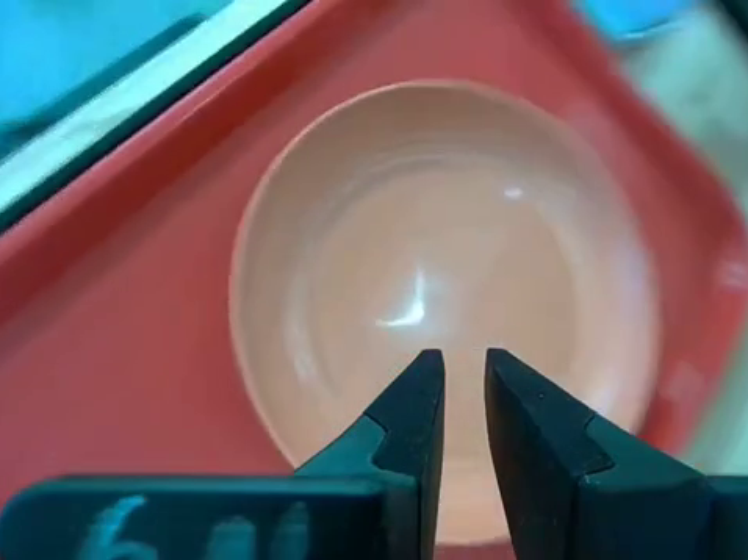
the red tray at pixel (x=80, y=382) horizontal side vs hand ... left
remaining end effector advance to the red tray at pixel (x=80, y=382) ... 11 cm
